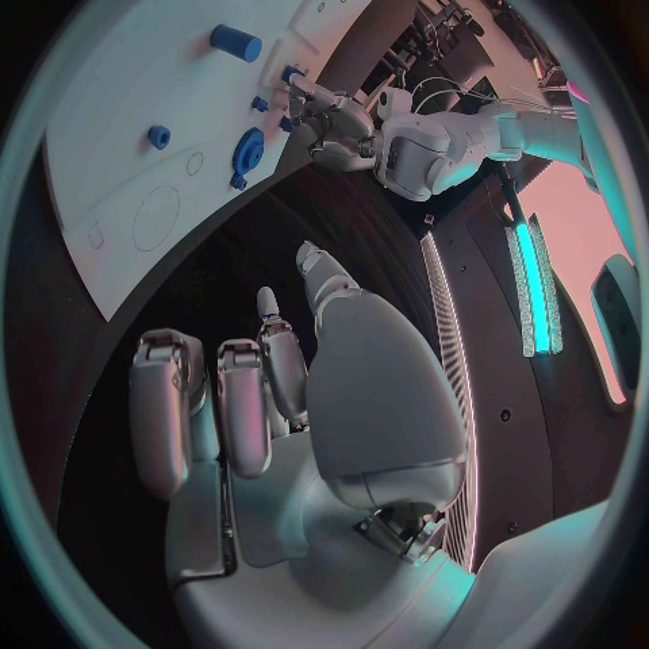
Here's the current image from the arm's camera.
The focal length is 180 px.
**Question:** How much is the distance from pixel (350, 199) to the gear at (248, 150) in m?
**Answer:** 1.37

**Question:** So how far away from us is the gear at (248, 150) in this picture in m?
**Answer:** 0.20

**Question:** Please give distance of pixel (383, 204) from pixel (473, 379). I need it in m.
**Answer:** 1.82

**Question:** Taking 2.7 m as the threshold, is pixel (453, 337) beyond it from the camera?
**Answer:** No.

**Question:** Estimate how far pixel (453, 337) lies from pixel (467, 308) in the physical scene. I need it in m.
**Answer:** 0.25

